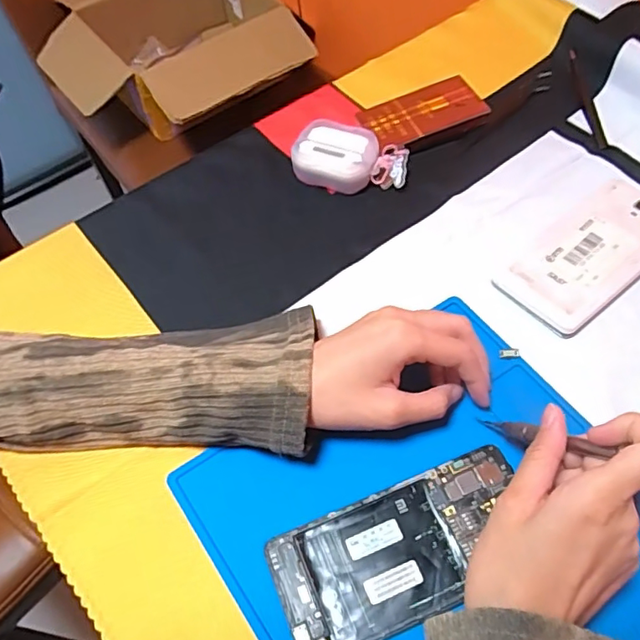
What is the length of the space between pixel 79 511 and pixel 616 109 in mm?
526

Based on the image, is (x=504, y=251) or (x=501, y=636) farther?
(x=504, y=251)

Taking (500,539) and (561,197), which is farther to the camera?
(561,197)

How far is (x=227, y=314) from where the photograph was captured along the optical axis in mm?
393

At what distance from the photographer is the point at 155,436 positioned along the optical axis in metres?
0.329

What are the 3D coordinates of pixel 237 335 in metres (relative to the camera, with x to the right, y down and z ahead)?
(-0.053, 0.012, 0.360)

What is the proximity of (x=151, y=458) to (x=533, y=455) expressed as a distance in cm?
22.9

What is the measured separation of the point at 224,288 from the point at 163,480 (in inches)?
5.85

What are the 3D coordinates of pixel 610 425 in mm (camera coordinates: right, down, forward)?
(136, 49, 238)

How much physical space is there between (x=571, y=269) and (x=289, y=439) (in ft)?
0.766

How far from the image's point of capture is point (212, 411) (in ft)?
1.017

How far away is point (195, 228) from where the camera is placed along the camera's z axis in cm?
44.9

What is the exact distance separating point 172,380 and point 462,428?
173 mm

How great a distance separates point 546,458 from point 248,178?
34.0 centimetres

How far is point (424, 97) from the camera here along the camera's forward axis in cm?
50.0

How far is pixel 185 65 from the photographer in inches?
38.82

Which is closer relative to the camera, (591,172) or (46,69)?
(591,172)

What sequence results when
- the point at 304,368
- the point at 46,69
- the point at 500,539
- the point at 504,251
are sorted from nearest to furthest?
the point at 500,539
the point at 304,368
the point at 504,251
the point at 46,69

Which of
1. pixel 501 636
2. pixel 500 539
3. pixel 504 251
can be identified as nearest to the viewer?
pixel 501 636

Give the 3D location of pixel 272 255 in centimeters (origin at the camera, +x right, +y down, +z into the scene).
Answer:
(-3.5, -4.6, 43.1)

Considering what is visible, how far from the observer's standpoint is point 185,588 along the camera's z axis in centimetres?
28.7

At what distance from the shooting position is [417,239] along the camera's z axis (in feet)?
1.386

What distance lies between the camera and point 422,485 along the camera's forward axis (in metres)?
0.299
